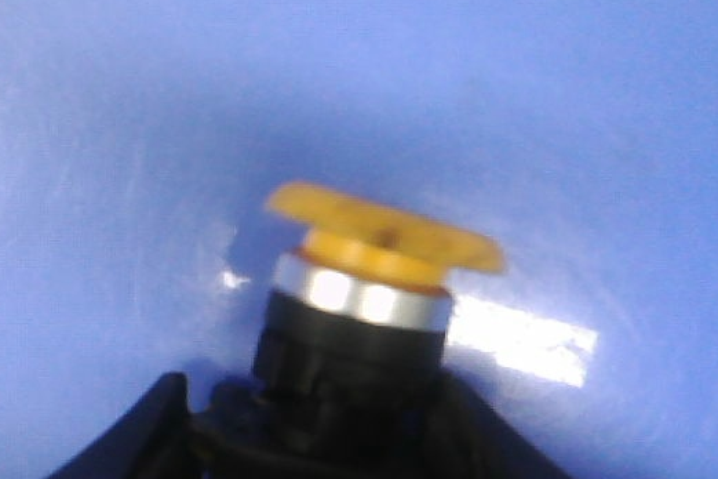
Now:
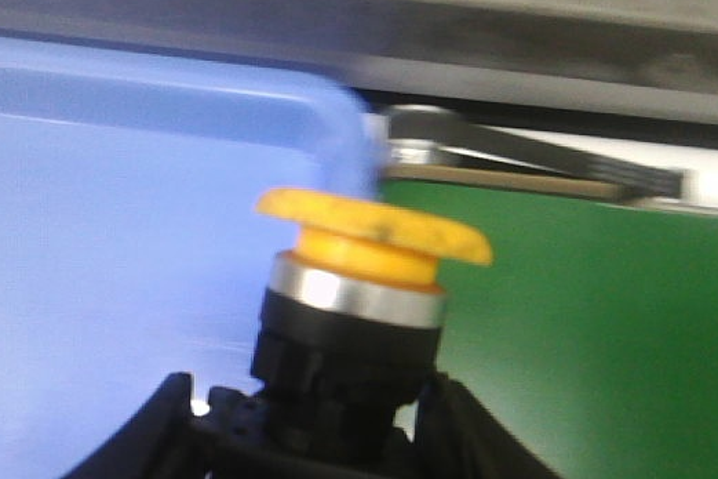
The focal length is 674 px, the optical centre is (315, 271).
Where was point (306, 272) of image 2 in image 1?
moved
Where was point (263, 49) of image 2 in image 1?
out of view
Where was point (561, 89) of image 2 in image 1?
out of view
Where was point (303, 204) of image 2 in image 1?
moved
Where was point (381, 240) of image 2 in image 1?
moved
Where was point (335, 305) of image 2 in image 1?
moved
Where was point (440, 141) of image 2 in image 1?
out of view
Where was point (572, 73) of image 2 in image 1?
out of view
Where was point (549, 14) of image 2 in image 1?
out of view
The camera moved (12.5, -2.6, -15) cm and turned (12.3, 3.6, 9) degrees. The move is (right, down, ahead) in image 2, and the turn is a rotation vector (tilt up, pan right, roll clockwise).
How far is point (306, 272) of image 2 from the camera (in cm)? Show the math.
Same point in image 1: it moved, so can't triangulate
Depth by eye ≈ 10.7 cm
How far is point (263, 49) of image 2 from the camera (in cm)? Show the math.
Same point in image 1: out of view, so can't triangulate
Depth by eye ≈ 25.3 cm
